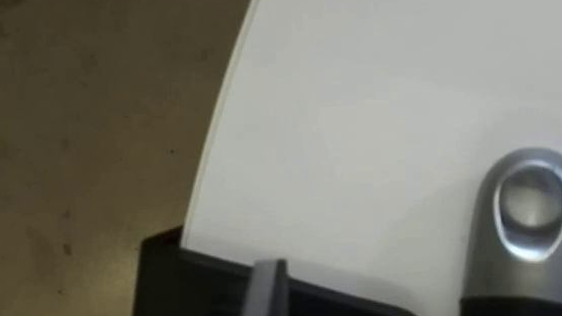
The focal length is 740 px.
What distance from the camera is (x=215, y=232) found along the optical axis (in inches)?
7.88

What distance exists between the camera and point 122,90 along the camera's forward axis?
1079mm

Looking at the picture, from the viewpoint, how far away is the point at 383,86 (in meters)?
0.181

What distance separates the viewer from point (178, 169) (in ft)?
3.462

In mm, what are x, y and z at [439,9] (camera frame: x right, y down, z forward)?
(37, -35, 175)

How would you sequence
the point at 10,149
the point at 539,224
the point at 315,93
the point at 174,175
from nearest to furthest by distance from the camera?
the point at 539,224 < the point at 315,93 < the point at 174,175 < the point at 10,149

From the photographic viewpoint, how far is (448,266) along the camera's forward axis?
17.8 cm

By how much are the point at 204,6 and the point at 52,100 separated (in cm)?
27.9

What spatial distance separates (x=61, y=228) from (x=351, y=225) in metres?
1.011

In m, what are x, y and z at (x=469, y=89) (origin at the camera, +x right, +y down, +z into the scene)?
(0.045, -0.016, 0.174)

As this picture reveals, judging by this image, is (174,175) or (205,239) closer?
(205,239)

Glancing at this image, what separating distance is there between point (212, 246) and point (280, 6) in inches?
2.58

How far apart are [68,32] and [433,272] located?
100.7cm

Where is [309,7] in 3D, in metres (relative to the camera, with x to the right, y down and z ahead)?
(0.007, -0.037, 0.187)

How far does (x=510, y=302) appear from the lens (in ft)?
0.510

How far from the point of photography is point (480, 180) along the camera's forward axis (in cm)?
17.3

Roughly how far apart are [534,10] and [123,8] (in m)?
0.959

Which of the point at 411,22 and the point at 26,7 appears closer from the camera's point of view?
the point at 411,22

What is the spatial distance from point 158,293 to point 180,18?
34.50 inches

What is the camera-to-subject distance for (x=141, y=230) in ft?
3.556

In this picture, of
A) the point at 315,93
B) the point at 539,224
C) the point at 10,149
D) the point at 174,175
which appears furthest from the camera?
the point at 10,149

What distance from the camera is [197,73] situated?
1.035 m
